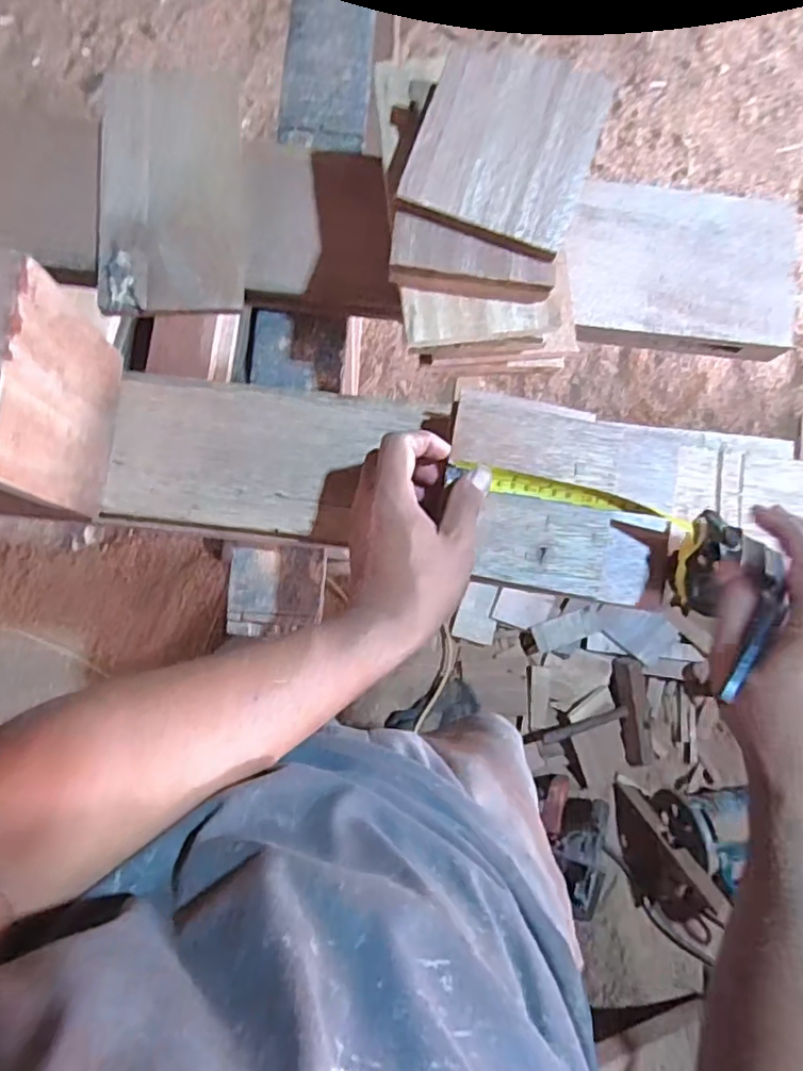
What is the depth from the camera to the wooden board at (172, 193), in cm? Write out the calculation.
Opposite edges: (172, 72), (171, 313)
True span across the view ≈ 19.6 cm
Apparent span = sqrt((172 - 171)^2 + (313 - 72)^2) = 241 px
Focal length ≈ 660 px
Distance from the camera = focal length * true span / apparent span = 660 * 19.6 / 241 = 53.7 cm
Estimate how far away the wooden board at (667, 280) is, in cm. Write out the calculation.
Opposite edges: (568, 265), (798, 265)
True span across the view ≈ 19.6 cm
Apparent span = 798 - 568 = 230 px
Distance from the camera = focal length * true span / apparent span = 660 * 19.6 / 230 = 56.2 cm
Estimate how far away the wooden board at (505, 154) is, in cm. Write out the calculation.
Opposite edges: (549, 57), (483, 237)
True span across the view ≈ 12.2 cm
Apparent span = sqrt((549 - 483)^2 + (237 - 57)^2) = 192 px
Distance from the camera = focal length * true span / apparent span = 660 * 12.2 / 192 = 41.9 cm
